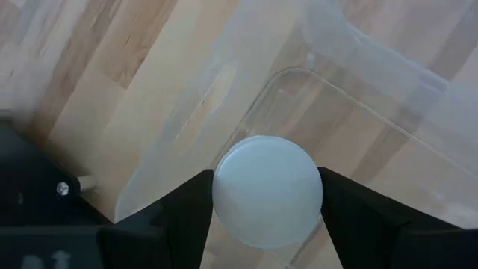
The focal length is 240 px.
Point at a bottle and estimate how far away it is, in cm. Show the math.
Location: (268, 190)
Edges: (219, 164), (319, 223)
Size in the image = √((319 − 219)² + (223 − 164)²) = 116 px
True size ≈ 4.6 cm
Depth = focal length × true size ÷ size in the image = 240 × 4.6 ÷ 116 = 9.5 cm
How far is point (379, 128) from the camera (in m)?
0.161
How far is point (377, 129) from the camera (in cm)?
16.1
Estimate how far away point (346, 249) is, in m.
0.080
